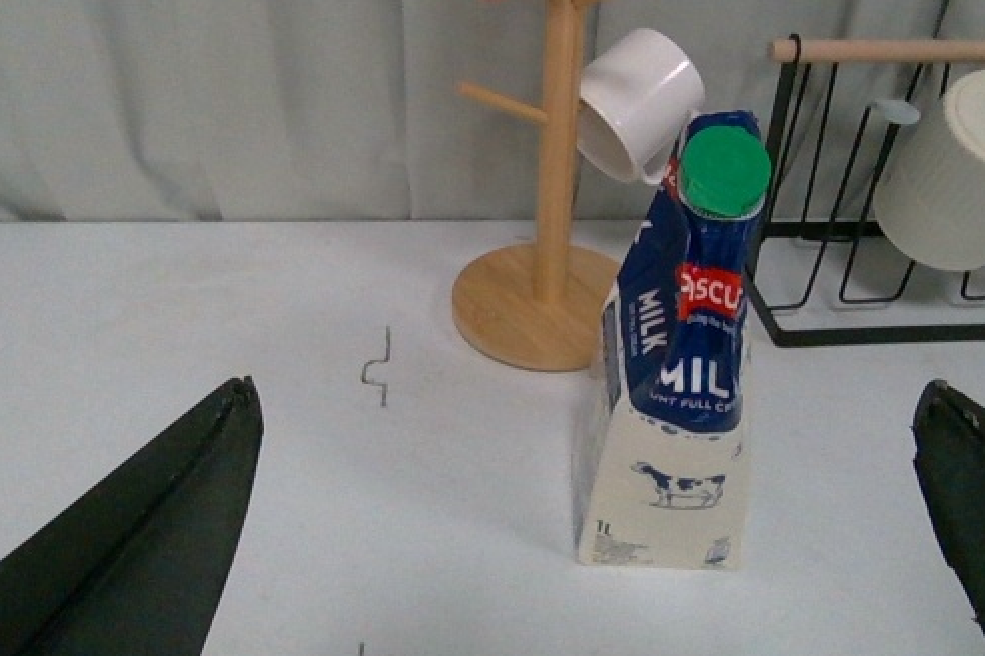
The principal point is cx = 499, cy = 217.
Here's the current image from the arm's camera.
I'm trying to figure out where the small white cup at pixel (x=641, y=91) is compared to the tips of the gripper fingers. Can you give me x, y, z in m? The axes follow the camera: x right, y down, z forward. (0.070, -0.093, 0.347)
Find the displacement vector from the gripper fingertips to the wooden mug tree, in m, with components along the camera axes, x right, y down, z forward. (0.010, 0.030, 0.417)
